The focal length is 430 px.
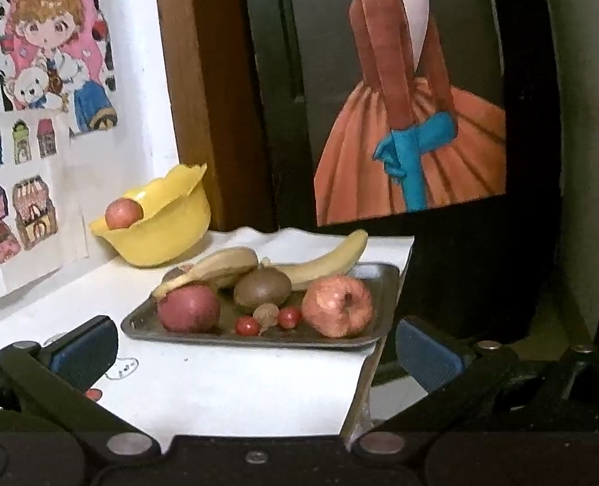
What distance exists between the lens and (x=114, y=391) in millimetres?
364

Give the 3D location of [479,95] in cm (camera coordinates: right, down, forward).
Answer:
(50.7, -39.9, 107.3)

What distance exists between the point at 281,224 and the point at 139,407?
75.7 cm

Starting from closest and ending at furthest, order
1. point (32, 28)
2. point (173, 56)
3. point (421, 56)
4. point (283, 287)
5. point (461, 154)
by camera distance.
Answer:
point (283, 287) < point (32, 28) < point (173, 56) < point (421, 56) < point (461, 154)

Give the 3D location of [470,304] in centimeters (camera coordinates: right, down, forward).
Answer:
(54.5, 19.7, 128.5)

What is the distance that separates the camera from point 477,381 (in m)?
0.08

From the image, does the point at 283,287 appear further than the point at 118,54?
No

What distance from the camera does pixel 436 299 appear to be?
4.093 feet

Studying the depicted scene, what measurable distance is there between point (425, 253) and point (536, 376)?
114.1 centimetres

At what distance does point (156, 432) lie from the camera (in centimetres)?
31.0

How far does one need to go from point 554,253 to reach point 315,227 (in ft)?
3.34

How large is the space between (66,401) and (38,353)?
0.111 ft

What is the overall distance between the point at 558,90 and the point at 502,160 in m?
0.49

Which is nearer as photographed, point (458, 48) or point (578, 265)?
point (458, 48)

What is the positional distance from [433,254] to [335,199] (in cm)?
34.3

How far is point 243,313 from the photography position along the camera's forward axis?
1.620 feet

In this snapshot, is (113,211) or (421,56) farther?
(421,56)

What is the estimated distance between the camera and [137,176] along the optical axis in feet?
2.64

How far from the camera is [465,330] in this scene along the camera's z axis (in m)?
1.32

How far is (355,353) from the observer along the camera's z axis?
0.39m

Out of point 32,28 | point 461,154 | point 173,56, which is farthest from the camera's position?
point 461,154

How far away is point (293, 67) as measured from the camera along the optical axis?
95.7cm

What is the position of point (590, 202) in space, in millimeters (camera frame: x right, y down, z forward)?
(945, -112, 1155)
